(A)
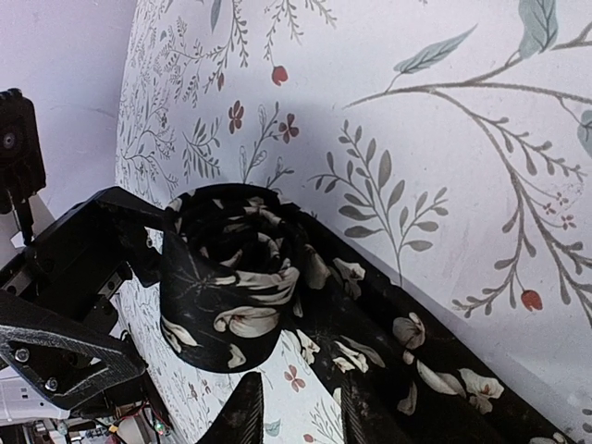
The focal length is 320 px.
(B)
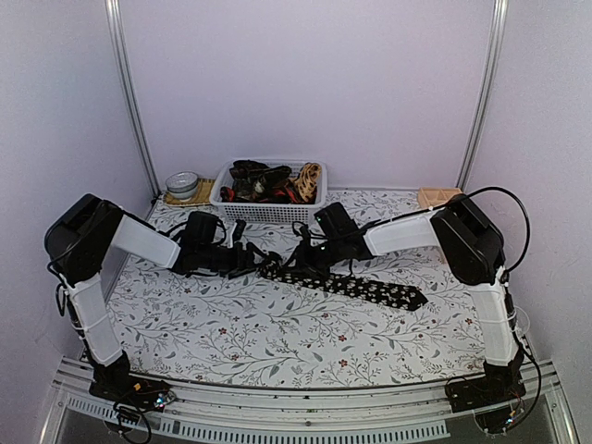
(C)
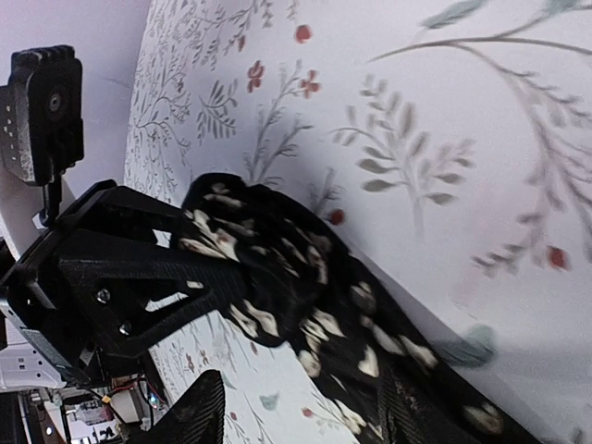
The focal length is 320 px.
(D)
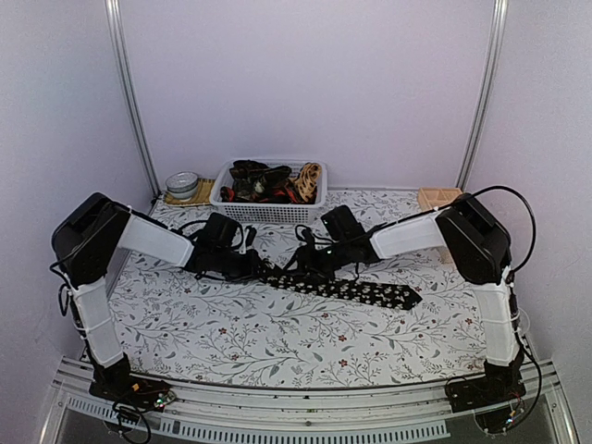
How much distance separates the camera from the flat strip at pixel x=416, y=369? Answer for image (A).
8.1 centimeters
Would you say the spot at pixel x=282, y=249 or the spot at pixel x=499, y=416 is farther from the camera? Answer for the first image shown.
the spot at pixel x=282, y=249
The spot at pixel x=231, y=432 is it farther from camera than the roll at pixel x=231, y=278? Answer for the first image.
no
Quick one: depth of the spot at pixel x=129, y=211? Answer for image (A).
15.6 centimeters
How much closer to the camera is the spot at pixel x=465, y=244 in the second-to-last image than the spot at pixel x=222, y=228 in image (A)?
3.8 centimeters
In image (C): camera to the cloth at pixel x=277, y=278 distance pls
10.2 centimeters
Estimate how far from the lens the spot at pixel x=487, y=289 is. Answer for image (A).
7.3 centimeters
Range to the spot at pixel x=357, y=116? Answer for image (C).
10.4 centimeters
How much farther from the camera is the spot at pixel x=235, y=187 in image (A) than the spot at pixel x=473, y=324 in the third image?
5.2 centimeters
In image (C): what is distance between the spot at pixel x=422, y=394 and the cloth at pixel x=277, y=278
5.8 centimeters
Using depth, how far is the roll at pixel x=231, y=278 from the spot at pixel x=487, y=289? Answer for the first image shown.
7.2 centimeters
